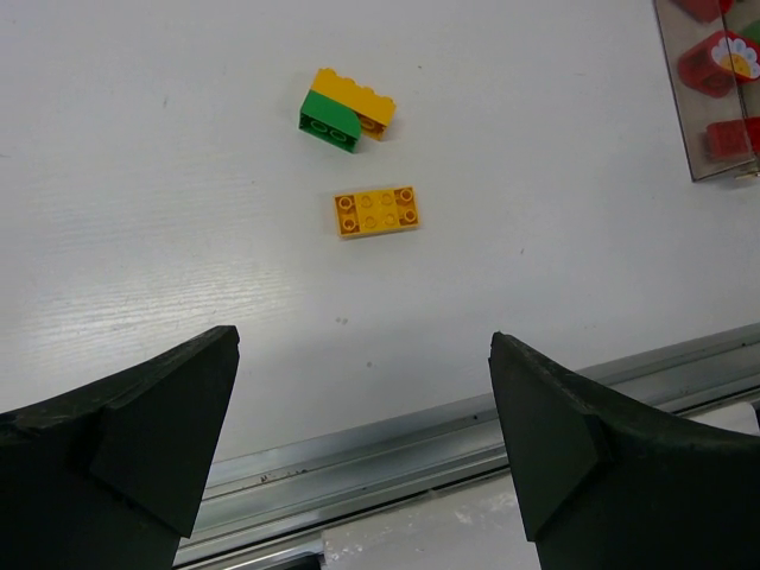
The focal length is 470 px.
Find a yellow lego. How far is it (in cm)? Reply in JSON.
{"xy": [375, 109], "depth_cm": 34.9}
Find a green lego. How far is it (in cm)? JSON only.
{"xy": [328, 119], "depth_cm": 34.1}
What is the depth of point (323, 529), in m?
0.355
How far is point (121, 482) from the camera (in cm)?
8.4
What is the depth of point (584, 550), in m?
0.082
